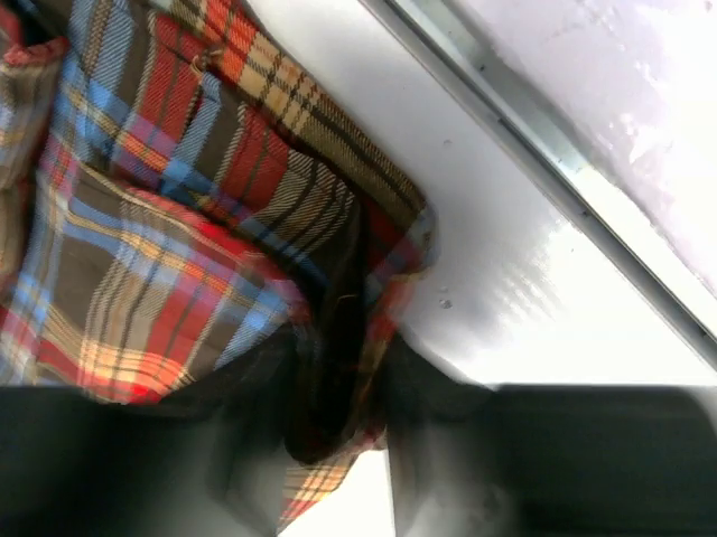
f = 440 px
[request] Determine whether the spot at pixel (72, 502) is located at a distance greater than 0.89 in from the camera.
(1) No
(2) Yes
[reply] 2
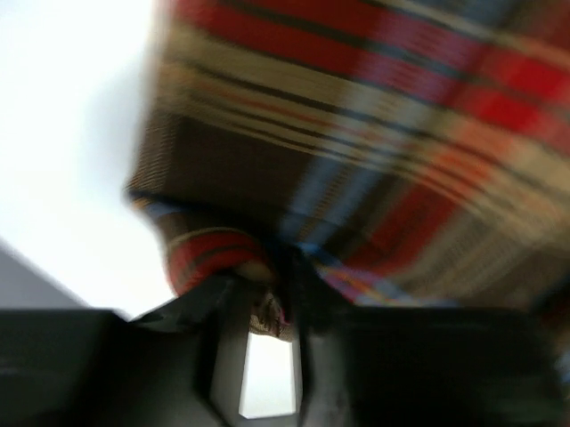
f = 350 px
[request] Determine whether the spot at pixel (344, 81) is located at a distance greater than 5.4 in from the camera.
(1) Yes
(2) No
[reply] 2
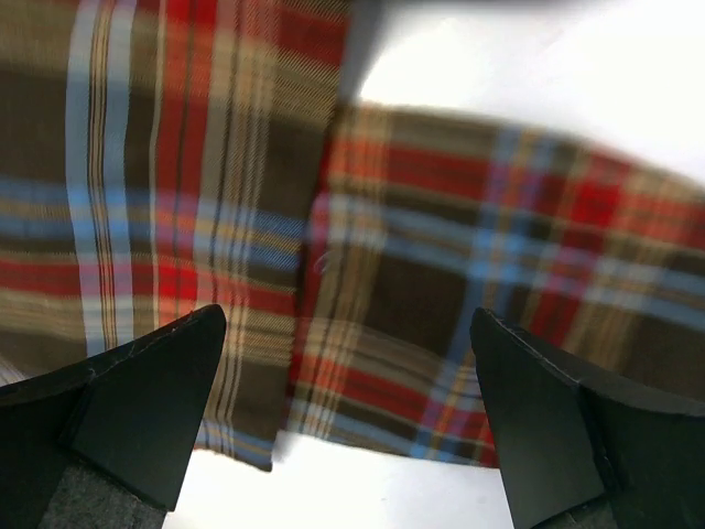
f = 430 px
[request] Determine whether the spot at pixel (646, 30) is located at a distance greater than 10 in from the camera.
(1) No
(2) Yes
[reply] 1
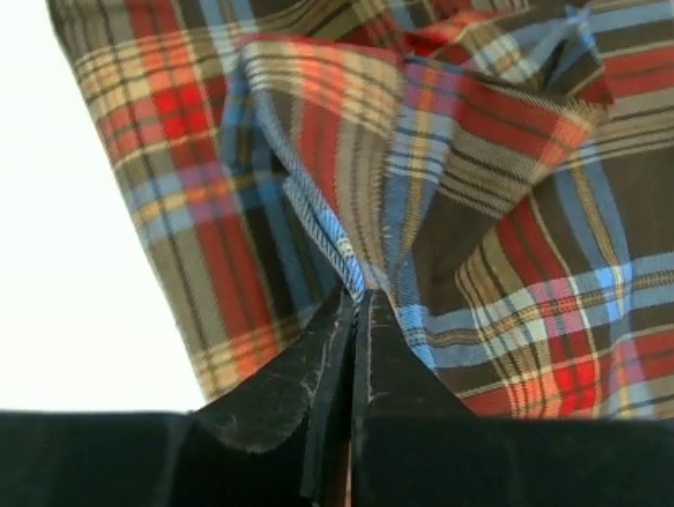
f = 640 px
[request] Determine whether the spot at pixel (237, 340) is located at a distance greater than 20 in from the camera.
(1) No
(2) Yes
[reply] 1
